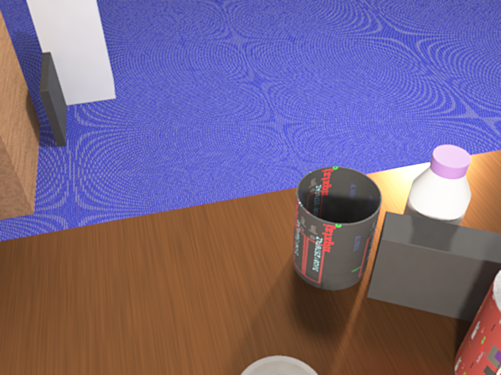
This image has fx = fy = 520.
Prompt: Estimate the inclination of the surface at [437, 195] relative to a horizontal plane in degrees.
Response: approximately 64 degrees

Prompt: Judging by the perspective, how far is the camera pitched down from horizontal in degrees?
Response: approximately 43 degrees

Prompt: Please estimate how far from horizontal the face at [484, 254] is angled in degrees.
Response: approximately 0 degrees

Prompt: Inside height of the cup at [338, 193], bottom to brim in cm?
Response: approximately 8.1 cm

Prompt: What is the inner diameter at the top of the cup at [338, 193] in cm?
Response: approximately 7.1 cm

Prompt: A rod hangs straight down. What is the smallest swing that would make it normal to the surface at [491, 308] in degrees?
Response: approximately 90 degrees

